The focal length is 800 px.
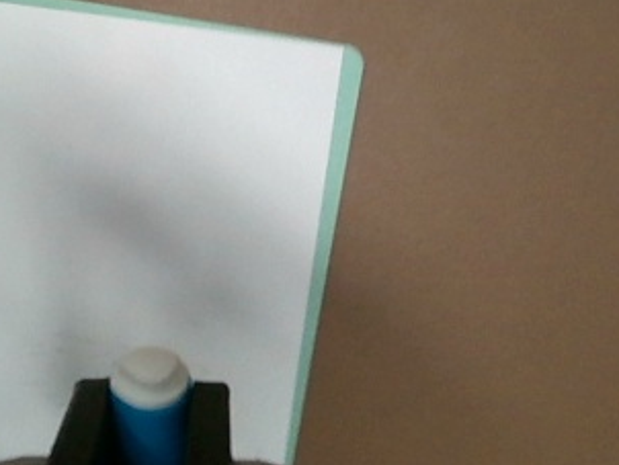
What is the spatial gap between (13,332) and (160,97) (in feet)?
0.444

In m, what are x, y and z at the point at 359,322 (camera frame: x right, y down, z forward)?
(0.023, 0.043, 0.402)

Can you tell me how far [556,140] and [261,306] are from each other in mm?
165

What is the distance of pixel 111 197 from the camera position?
373 millimetres

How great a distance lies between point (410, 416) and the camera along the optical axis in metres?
0.414

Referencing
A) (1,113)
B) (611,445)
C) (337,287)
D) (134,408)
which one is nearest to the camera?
(134,408)

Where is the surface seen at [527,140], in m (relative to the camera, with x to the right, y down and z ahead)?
(0.105, -0.046, 0.398)

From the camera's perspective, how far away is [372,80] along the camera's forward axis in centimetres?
38.2

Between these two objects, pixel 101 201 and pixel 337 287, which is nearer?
pixel 101 201

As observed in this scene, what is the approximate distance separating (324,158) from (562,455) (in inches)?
7.57

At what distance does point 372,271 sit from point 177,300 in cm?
9.6

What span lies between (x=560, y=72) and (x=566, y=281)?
103 mm

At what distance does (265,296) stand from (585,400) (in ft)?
0.554

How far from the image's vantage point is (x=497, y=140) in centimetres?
39.6

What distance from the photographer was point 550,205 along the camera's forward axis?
405mm

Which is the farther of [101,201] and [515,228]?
[515,228]

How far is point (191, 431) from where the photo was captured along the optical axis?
141 millimetres

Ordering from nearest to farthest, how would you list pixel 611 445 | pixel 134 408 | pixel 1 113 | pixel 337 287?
pixel 134 408 < pixel 1 113 < pixel 337 287 < pixel 611 445

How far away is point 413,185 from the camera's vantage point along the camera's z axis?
39.4cm

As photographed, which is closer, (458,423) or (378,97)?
(378,97)

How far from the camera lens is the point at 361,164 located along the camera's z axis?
1.275ft

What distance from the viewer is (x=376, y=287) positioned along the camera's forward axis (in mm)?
400

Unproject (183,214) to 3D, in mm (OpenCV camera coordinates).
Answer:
(-61, -9, 379)
